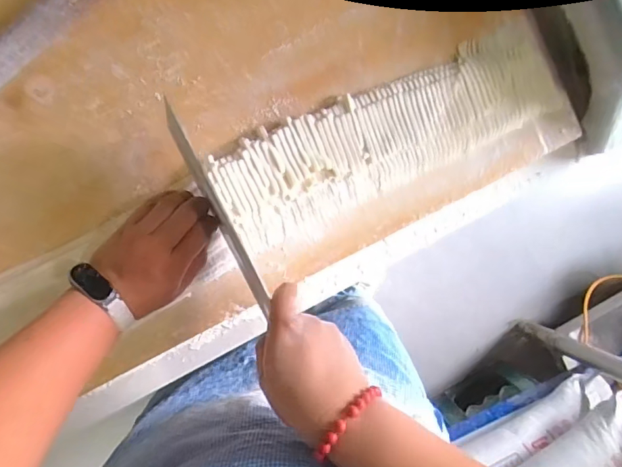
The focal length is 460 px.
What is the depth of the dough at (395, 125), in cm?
49.2
